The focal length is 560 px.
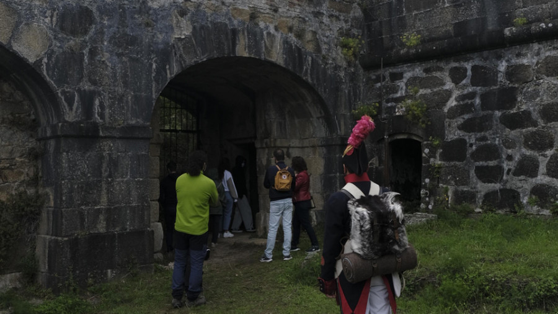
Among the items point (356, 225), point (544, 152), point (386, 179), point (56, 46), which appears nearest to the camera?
point (356, 225)

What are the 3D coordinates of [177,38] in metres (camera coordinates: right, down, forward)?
(-1.31, -1.54, 7.25)

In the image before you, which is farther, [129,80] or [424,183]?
[424,183]

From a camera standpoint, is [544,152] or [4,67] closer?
[4,67]

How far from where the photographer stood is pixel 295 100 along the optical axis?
9320 mm

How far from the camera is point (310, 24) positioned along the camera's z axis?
28.7 feet

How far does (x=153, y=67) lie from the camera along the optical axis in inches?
277

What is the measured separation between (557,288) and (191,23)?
5.24 metres

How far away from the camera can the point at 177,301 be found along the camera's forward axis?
225 inches

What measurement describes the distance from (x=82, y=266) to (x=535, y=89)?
631 centimetres

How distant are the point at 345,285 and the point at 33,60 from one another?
4.50 metres

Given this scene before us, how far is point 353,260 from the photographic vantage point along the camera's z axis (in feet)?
11.4

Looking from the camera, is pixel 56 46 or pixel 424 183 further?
pixel 424 183

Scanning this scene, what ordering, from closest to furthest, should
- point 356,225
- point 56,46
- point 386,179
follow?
point 356,225 → point 56,46 → point 386,179

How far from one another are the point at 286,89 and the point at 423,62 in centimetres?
222

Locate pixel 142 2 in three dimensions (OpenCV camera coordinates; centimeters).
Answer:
(-170, -193, 696)

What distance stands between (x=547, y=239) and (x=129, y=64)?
5.36 metres

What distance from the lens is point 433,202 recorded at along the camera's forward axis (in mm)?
8625

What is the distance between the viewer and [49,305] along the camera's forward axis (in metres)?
5.64

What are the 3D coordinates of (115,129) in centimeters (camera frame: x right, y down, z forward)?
(-194, -33, 666)

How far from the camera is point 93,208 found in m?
6.46

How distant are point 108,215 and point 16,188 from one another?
1.17 m

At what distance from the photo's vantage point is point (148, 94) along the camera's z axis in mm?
6977
